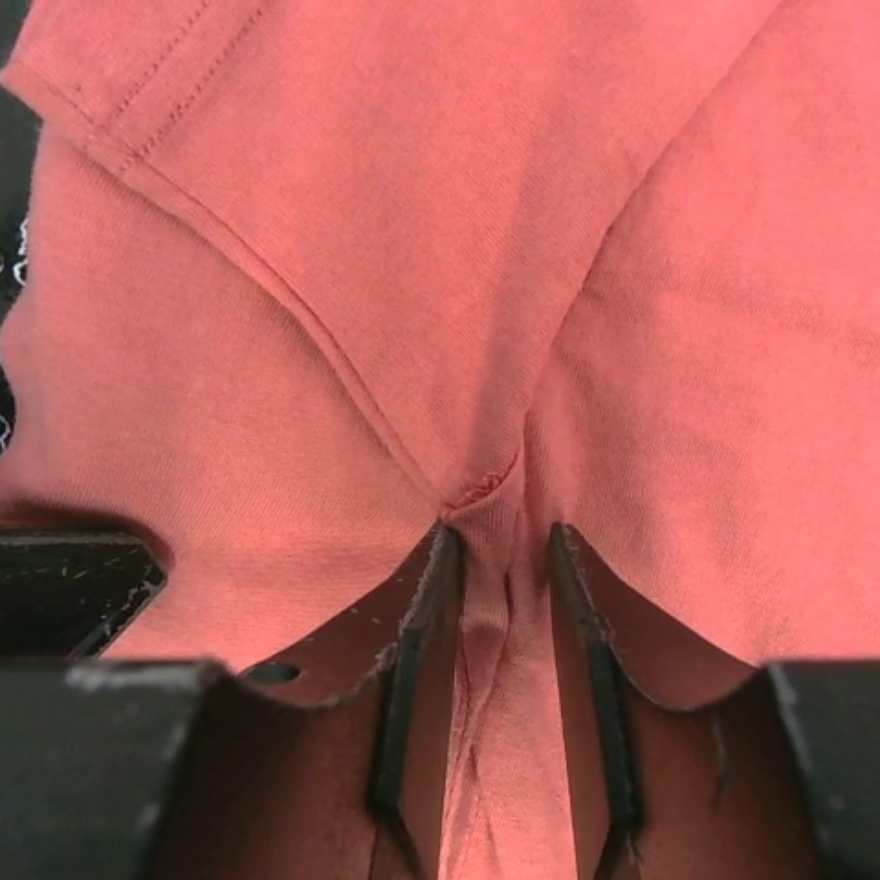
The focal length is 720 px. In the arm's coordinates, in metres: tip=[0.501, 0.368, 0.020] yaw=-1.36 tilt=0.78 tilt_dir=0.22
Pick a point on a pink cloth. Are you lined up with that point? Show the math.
Pink cloth: at (710, 283)
Going straight down, the gripper lands at: (503, 541)
Error right in the image ≈ 0.041 m
Error up in the image ≈ 0.052 m
Image right, in the arm's axes = (cos(yaw), sin(yaw)) = (cos(-1.36), sin(-1.36)) = (0.209, -0.978)
Image up, in the arm's axes = (-sin(yaw), cos(yaw)) = (0.978, 0.209)
Move = error right × image right + error up × image up = 0.041 × (0.209, -0.978) + 0.052 × (0.978, 0.209) = (0.059, -0.029) m
Target = tip + move = (0.501, 0.368) + (0.059, -0.029) = (0.560, 0.339) m
Length of the move = √(0.059² + (-0.029)²) = 0.066 m
Lined up (within 0.02 m)? 0.066 ≥ 0.02, so no
